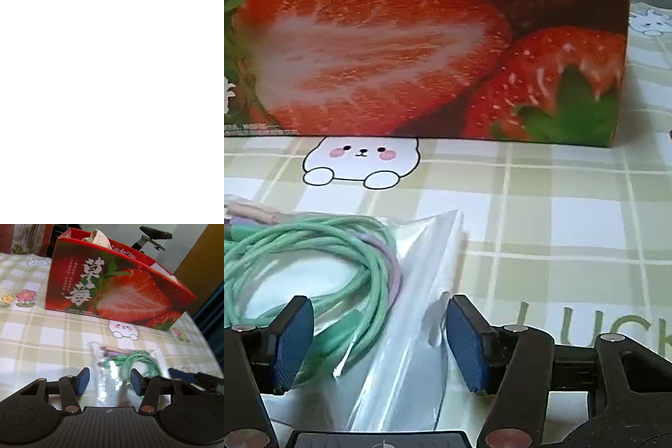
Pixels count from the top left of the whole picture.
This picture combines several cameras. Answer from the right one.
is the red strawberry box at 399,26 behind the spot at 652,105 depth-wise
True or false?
False
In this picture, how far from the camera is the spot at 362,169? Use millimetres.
244 millimetres
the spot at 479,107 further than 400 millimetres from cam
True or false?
False
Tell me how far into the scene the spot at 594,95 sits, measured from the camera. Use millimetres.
218 millimetres
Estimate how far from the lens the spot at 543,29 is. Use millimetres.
196 millimetres
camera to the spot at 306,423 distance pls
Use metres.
0.141 metres
